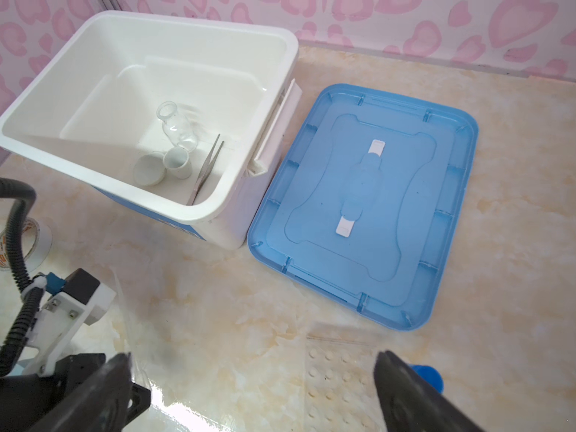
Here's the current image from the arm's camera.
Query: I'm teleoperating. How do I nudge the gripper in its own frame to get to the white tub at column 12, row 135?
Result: 0.295 metres left, then 0.040 metres up, then 0.267 metres forward.
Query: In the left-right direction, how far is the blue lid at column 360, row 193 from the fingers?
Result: 0.165 metres right.
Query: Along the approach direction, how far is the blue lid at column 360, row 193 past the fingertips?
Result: 0.287 metres.
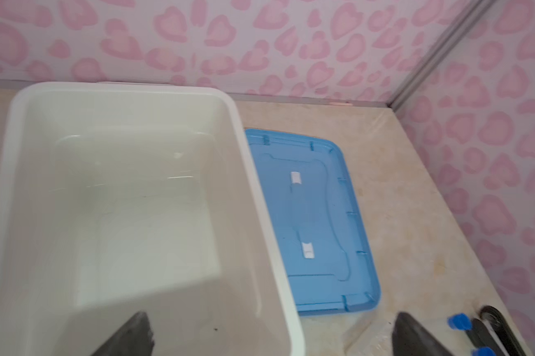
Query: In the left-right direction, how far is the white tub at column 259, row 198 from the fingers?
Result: 0.007 metres left.
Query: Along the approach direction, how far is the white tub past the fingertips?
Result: 0.202 metres.
